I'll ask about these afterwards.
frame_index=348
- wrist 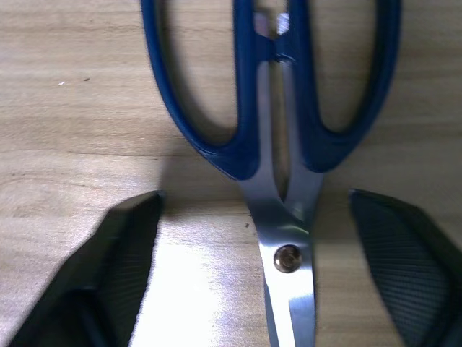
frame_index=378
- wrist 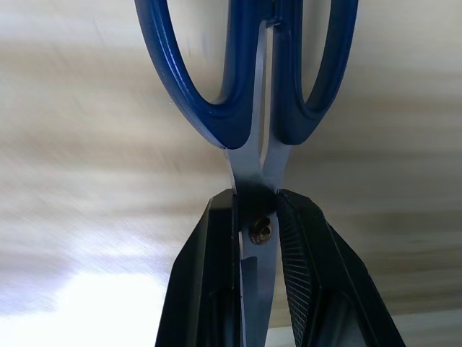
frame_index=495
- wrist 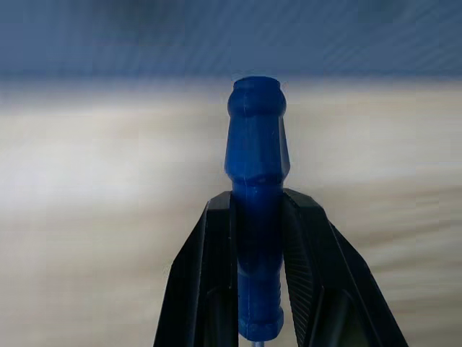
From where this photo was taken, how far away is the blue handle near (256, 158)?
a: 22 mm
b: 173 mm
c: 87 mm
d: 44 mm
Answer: c
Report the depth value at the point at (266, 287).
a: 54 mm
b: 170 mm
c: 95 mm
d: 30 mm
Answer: c
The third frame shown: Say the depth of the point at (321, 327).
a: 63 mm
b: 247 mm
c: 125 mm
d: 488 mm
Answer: a
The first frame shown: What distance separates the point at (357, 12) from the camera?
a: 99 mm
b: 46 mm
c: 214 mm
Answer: a
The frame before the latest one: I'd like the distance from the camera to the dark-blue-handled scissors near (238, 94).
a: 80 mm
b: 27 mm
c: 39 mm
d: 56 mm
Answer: a
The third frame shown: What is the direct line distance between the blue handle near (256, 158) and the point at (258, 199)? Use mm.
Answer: 13 mm
